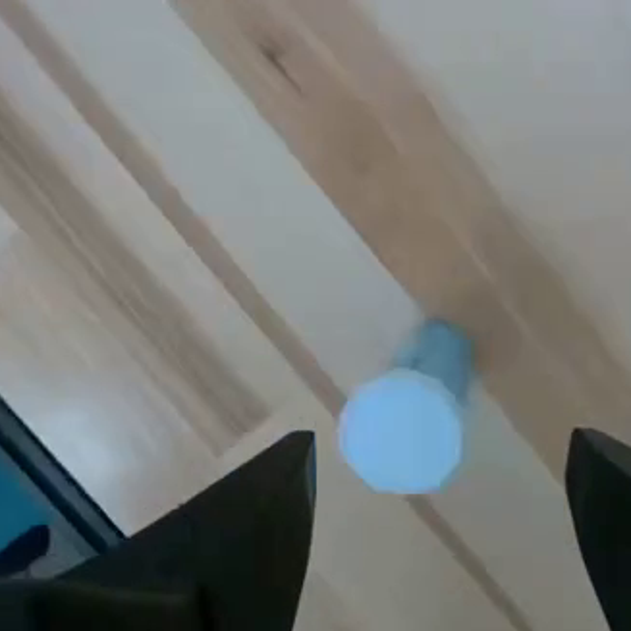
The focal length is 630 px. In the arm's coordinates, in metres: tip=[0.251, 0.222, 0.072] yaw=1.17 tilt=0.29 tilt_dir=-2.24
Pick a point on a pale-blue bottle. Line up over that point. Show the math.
Pale-blue bottle: pixel (402, 427)
Spot straight below the gripper: (464, 410)
Gap right in the picture ≈ -0.013 m
Gap up in the picture ≈ -0.005 m
Picture right, in the arm's axes = (cos(yaw), sin(yaw)) = (cos(1.17), sin(1.17)) = (0.390, 0.921)
Picture up, in the arm's axes = (-sin(yaw), cos(yaw)) = (-0.921, 0.390)
Move = gap right × picture right + gap up × picture up = -0.013 × (0.390, 0.921) + (-0.005) × (-0.921, 0.390) = (0.000, -0.014) m
Target = tip + move = (0.251, 0.222) + (0.000, -0.014) = (0.251, 0.208) m
Length of the move = √(0.000² + (-0.014)²) = 0.014 m
Lined up before moving (within 0.02 m)? 0.014 < 0.02, so yes
